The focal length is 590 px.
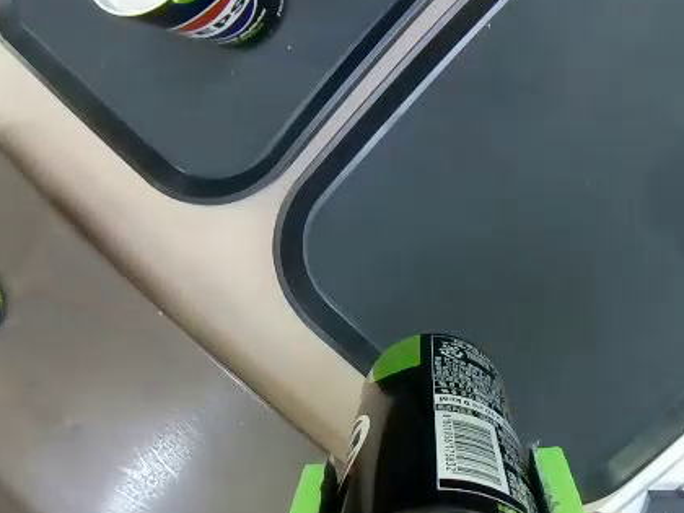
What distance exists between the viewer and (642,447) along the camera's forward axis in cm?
31.6

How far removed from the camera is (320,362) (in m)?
0.35

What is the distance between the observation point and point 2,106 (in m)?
0.35

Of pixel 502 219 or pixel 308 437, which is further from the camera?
pixel 308 437

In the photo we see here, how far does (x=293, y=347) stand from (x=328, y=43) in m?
0.17

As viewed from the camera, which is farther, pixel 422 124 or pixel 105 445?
pixel 105 445

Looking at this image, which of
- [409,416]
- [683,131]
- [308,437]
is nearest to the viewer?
[409,416]

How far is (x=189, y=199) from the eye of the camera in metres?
0.33

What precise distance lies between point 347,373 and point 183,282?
0.374 ft

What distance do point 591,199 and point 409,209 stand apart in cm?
9.9

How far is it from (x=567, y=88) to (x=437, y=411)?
0.21 metres

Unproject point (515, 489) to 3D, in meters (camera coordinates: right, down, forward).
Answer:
(0.036, 0.048, 0.112)

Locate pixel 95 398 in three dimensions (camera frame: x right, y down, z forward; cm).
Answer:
(-17.4, 9.5, 38.1)

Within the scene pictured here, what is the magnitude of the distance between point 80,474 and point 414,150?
0.34 metres

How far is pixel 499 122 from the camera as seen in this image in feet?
0.97

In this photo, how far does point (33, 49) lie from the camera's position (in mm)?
335

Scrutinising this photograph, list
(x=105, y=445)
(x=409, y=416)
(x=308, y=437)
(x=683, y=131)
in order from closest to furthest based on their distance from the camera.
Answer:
1. (x=409, y=416)
2. (x=683, y=131)
3. (x=308, y=437)
4. (x=105, y=445)

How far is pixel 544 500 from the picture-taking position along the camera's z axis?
11.7cm

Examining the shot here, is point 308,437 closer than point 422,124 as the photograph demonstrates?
No

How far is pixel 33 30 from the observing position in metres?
0.33

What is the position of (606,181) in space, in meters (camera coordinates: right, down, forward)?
(0.140, -0.042, 0.293)

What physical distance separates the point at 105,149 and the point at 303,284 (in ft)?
0.49

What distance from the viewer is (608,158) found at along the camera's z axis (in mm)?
290
